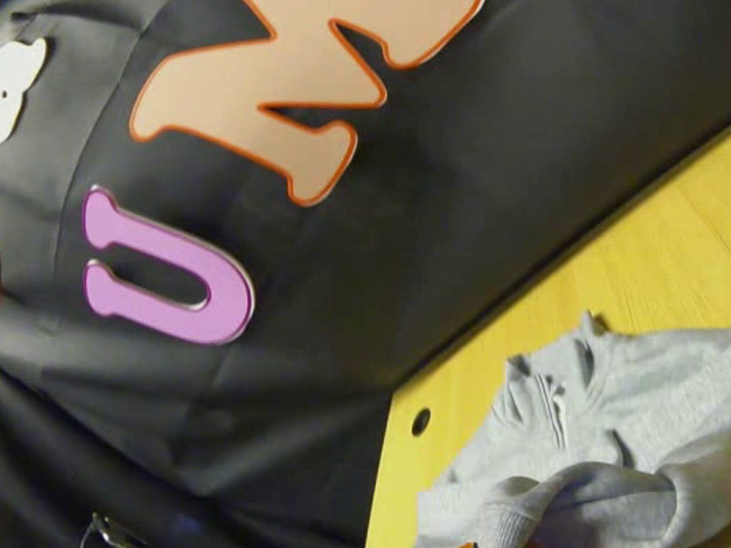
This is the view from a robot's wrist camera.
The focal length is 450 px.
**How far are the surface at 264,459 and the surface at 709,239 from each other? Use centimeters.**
Around 94.6 cm, point to point.

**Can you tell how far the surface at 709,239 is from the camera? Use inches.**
Estimated at 14.5 in.

